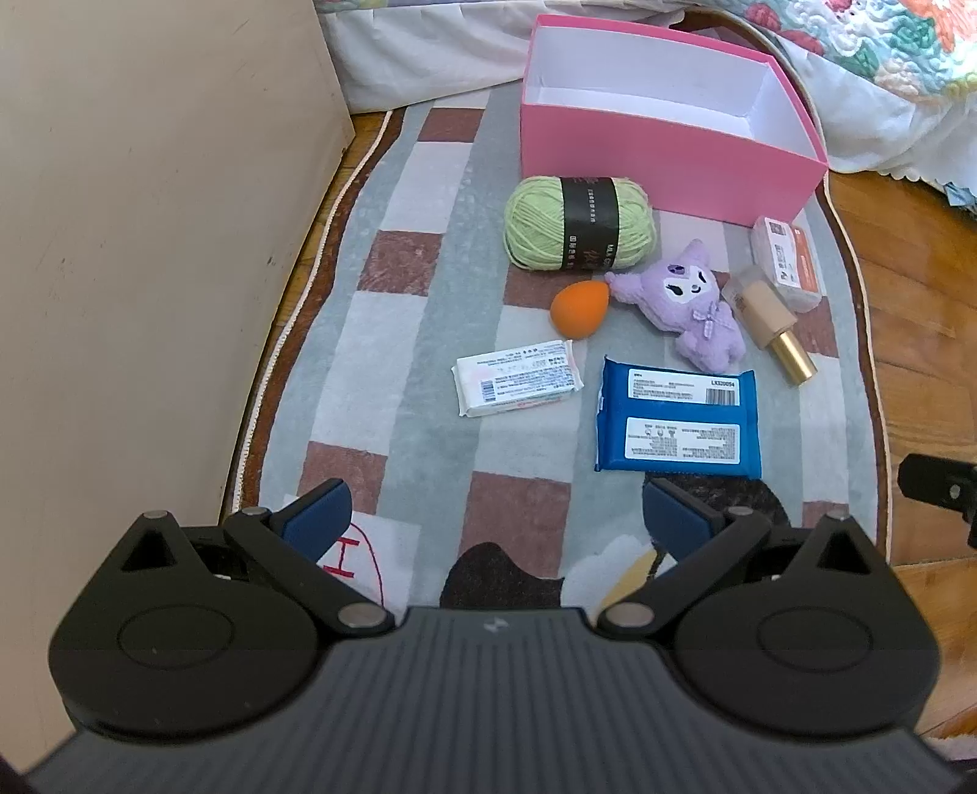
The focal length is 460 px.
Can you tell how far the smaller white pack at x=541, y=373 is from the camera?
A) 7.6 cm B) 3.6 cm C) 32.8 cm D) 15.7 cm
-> C) 32.8 cm
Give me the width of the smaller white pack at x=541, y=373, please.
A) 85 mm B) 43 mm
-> B) 43 mm
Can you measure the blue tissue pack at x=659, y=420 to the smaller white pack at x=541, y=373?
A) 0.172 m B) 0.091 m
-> B) 0.091 m
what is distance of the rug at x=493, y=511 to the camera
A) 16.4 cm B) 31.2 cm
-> B) 31.2 cm
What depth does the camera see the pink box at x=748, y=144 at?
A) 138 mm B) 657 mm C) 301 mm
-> C) 301 mm
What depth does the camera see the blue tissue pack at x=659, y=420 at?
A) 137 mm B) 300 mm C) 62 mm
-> B) 300 mm
